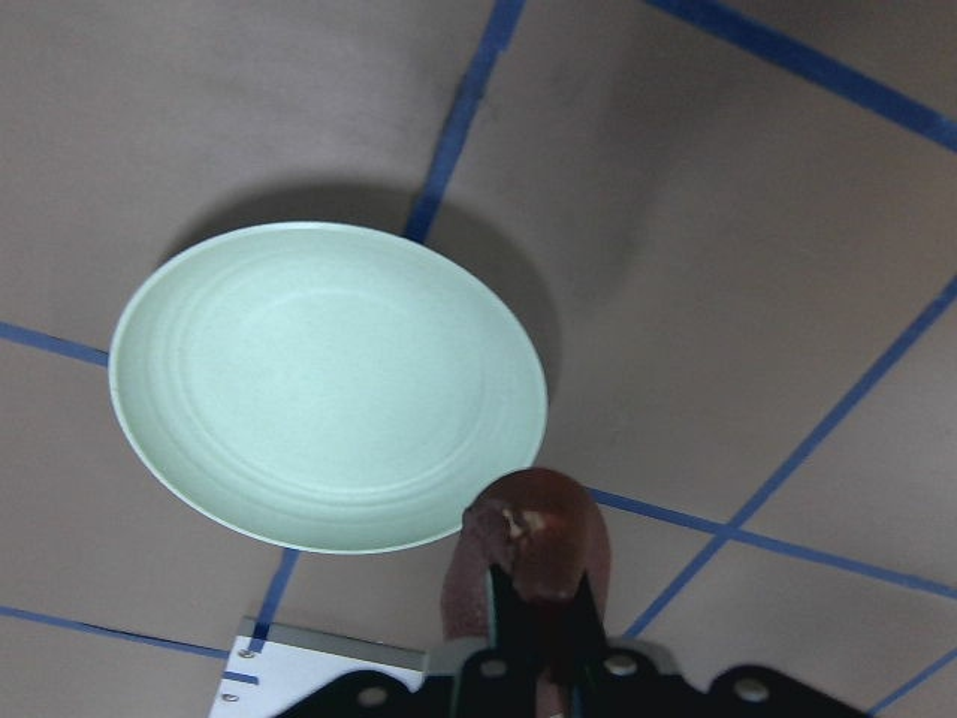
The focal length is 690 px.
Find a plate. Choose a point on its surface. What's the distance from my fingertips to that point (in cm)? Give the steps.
Where the fingertips would meet: at (536, 609), depth ≈ 16.0 cm
Plate: at (323, 385), depth ≈ 34.5 cm
Ahead = object depth − fingertip depth = 34.5 − 16.0 = 18.5 cm
Right of the fingertips ≈ -9.2 cm
Down from the fingertips ≈ -4.5 cm
Total distance = √(ahead² + right² + down²) = √(18.5² + (-9.2)² + (-4.5)²) = 21.1 cm
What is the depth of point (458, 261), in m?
0.31
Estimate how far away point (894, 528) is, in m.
0.42
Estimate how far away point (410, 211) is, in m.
0.30
